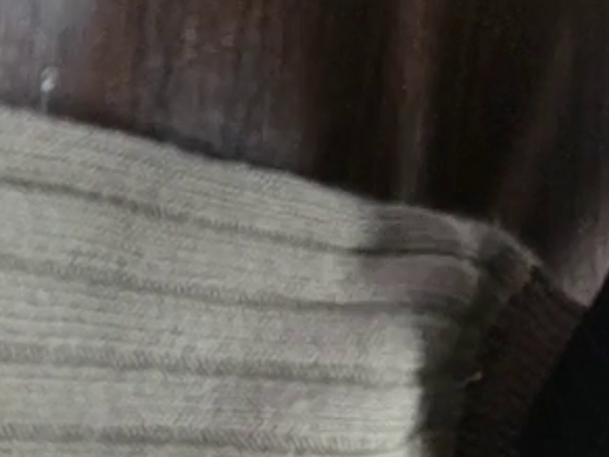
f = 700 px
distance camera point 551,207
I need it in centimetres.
9.6 centimeters
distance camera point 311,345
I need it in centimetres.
6.7 centimeters
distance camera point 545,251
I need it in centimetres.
9.7 centimeters
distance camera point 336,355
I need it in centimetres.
6.9 centimeters
